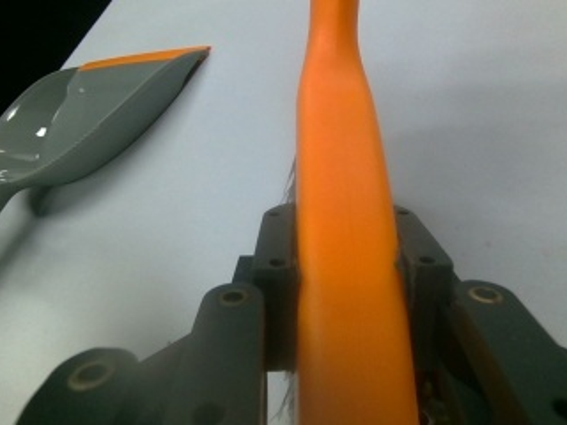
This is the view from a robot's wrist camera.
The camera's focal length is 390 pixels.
The camera's distance to the spot at pixel (x=514, y=243) comes out to 12.0 centimetres.
Depth comparison of the spot at pixel (x=186, y=156) and the spot at pixel (x=426, y=101): the farther is the spot at pixel (x=186, y=156).
Depth-wise, of the spot at pixel (x=380, y=261) and the spot at pixel (x=470, y=87), the nearer is the spot at pixel (x=380, y=261).
The spot at pixel (x=364, y=402) lies at roughly 6.5 centimetres from the camera.
